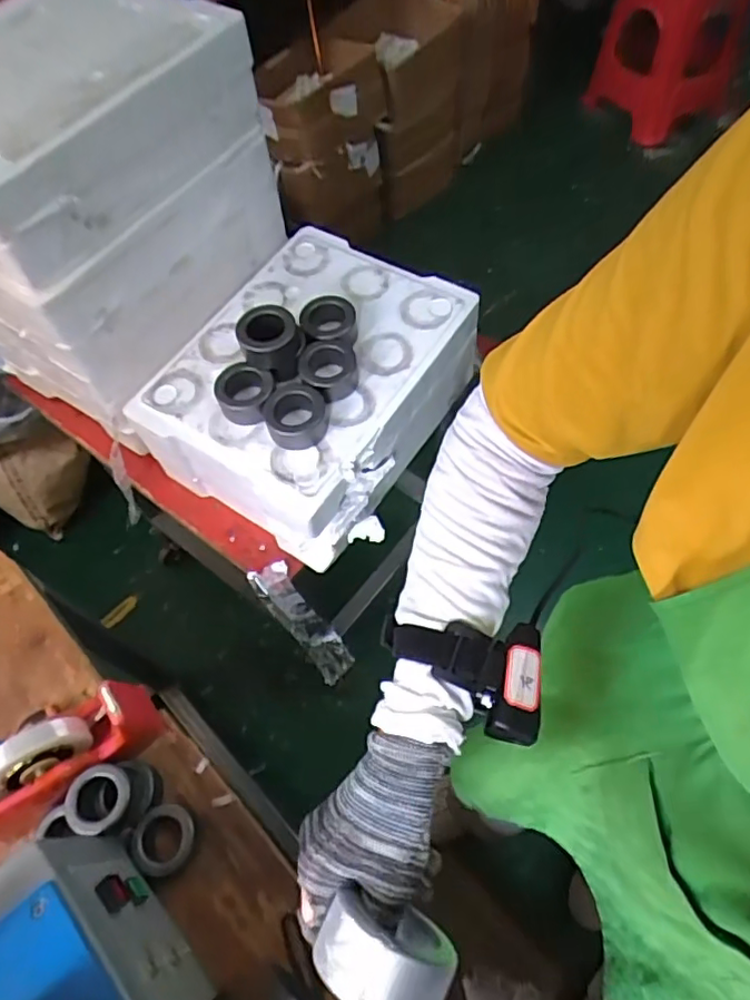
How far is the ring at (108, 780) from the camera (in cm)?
67.7
